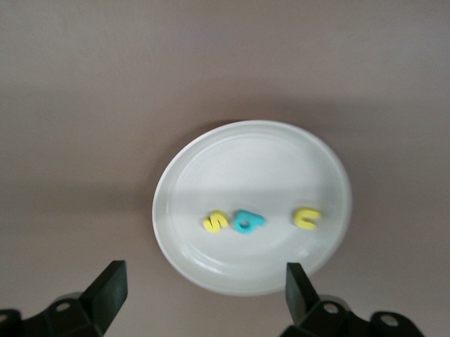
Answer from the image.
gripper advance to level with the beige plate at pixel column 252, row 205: 5.1 in
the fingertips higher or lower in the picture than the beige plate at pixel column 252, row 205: lower
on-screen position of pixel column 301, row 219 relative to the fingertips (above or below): above
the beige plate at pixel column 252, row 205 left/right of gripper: right
